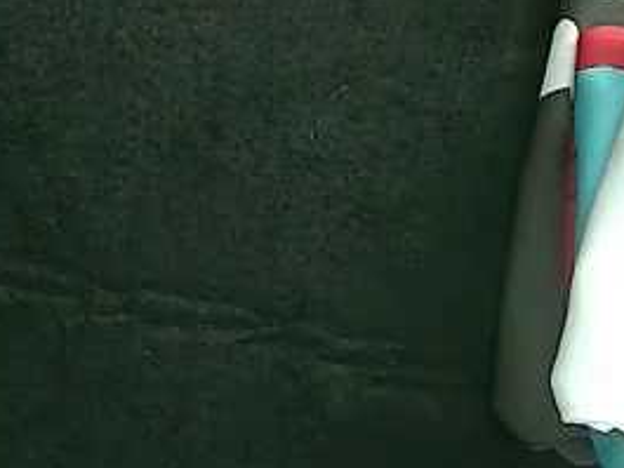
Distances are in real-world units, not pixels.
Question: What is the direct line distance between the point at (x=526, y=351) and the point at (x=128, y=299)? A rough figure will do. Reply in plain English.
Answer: Straight line: 0.12 meters.

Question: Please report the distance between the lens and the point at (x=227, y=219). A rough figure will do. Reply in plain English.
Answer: Roughly 0.32 meters.

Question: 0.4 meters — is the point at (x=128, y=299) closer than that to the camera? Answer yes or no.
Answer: yes

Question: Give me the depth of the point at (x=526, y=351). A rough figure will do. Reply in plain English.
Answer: It's about 0.31 meters away.

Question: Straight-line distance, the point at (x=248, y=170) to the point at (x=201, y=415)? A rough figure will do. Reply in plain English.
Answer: I get 0.08 meters.

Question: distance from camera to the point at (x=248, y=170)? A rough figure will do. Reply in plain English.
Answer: Roughly 0.32 meters from the viewpoint.

